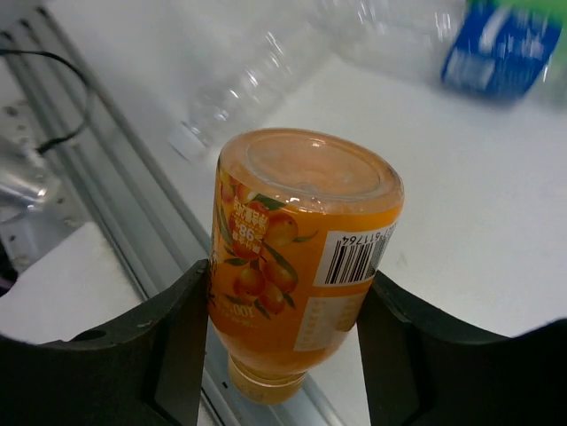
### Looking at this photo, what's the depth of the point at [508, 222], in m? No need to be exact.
I'd estimate 0.28 metres.

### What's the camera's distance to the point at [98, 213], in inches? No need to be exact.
I'd say 14 inches.

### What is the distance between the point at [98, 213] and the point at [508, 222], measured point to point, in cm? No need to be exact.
approx 38 centimetres

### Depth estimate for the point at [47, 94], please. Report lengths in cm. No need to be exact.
I'd estimate 42 centimetres.

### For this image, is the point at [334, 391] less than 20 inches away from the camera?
yep

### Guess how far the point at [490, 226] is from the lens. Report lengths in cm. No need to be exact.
Around 28 centimetres.

